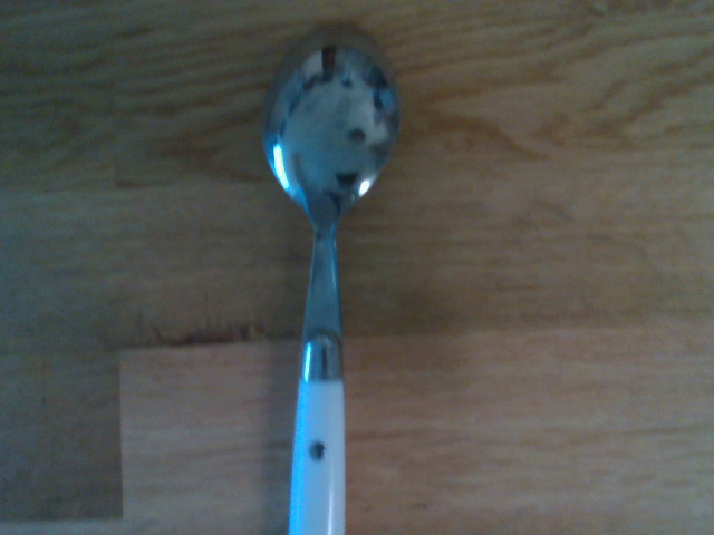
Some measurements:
### Is the spot at 45,425 further away from the camera than the white handle at 318,458? Yes or no?
Yes.

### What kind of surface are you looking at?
A brown wooden surface

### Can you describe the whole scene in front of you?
A single spoon lies on a wooden surface, with its shiny metal bowl towards the top of the view and its white handle running off the bottom edge. The handle has a small dark round spot, and the wood is made of joined pieces in lighter and darker brown. The picture is a little blurry and dim, and nothing else is lying on the surface.

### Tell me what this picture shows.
It shows a metal spoon with a white handle lying on a wooden surface.

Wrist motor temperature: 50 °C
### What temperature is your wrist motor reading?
50 °C

### distance from camera to the spot at 165,274 (cm)?
21.5 centimeters.

